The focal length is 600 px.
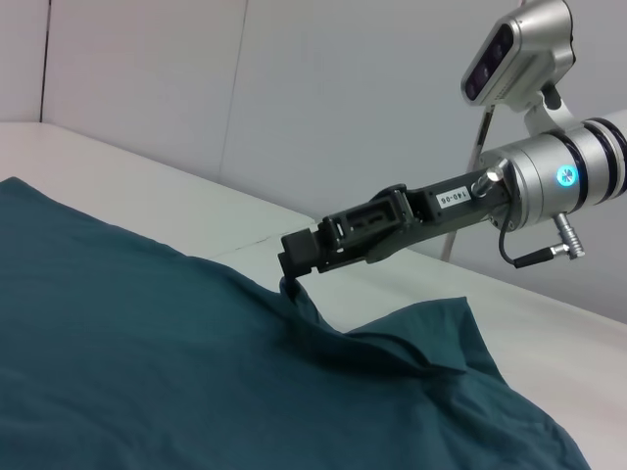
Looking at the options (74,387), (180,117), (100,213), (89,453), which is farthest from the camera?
(180,117)

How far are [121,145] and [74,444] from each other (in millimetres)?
767

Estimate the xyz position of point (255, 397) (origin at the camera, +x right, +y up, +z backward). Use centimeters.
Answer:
(-3.4, -10.5, -39.8)

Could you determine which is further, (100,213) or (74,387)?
(100,213)

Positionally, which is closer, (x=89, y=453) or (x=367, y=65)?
(x=89, y=453)

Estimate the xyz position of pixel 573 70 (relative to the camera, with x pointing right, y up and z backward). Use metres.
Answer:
(0.305, 0.193, -0.691)

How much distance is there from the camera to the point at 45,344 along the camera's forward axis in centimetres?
40.7

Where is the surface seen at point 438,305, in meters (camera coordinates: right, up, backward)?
(0.118, -0.060, -0.538)

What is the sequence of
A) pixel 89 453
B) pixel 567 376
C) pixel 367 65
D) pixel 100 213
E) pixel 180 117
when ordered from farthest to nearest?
1. pixel 180 117
2. pixel 367 65
3. pixel 100 213
4. pixel 567 376
5. pixel 89 453

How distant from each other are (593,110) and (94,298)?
0.57 metres

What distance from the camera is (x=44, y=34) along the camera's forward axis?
1.02 metres

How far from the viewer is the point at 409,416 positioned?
411mm

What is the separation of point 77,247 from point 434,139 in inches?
17.92

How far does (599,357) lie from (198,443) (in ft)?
1.41

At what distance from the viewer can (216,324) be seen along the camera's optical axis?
0.48 metres

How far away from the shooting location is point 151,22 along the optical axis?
0.94 metres

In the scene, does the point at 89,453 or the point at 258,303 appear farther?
the point at 258,303

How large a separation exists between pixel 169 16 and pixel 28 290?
588 millimetres

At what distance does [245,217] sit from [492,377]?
0.42 metres

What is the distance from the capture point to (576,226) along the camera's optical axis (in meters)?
0.72

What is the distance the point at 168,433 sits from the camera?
34.4 centimetres

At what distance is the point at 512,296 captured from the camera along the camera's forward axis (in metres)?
0.72

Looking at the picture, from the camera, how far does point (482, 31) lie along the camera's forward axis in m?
0.72
